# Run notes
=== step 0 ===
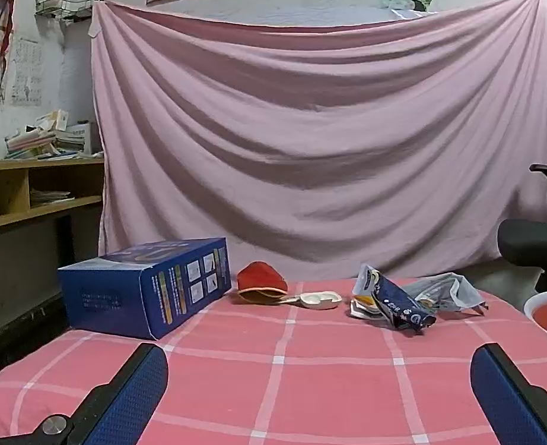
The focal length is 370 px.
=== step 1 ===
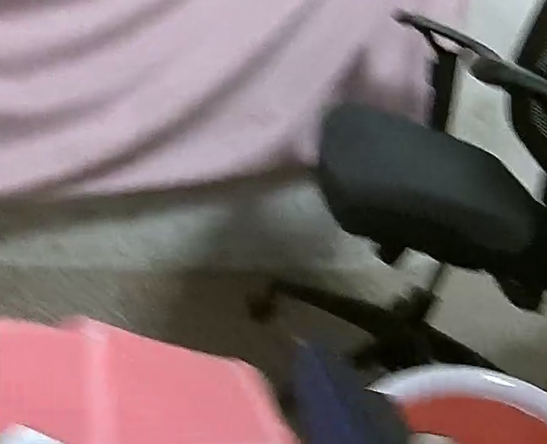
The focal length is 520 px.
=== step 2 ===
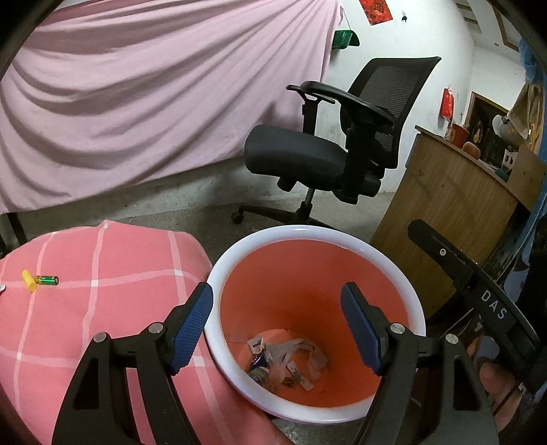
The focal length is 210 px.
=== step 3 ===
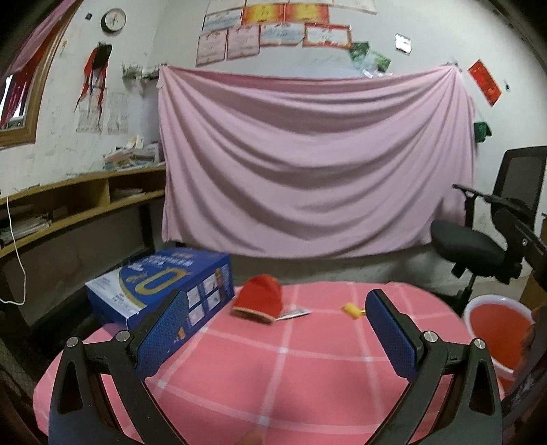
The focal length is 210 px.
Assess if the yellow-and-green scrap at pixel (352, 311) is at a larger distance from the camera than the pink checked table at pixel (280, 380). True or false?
True
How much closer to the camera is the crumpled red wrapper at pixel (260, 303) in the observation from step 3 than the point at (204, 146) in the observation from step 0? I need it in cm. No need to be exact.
96 cm
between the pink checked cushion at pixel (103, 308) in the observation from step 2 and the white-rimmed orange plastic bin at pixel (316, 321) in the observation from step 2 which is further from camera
The white-rimmed orange plastic bin
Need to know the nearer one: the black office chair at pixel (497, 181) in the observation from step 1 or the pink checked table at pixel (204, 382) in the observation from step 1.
The pink checked table
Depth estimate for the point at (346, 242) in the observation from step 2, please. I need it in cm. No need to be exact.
33 cm
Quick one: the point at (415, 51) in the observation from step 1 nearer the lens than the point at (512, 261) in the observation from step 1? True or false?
False
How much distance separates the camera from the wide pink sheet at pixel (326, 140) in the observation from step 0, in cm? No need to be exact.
121 cm
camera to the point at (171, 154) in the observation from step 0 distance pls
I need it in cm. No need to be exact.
123 cm
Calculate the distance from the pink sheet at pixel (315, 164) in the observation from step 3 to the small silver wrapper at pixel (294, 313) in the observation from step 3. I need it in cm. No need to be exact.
81 cm
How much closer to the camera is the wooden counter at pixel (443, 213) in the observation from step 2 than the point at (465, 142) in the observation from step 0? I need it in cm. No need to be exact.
68 cm
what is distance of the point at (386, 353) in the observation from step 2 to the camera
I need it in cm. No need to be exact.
6 cm
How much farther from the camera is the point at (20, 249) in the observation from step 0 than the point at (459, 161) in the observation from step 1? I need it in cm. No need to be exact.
28 cm
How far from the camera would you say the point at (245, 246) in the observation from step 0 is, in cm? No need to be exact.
128 cm
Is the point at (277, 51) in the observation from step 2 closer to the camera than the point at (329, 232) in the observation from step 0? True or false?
True
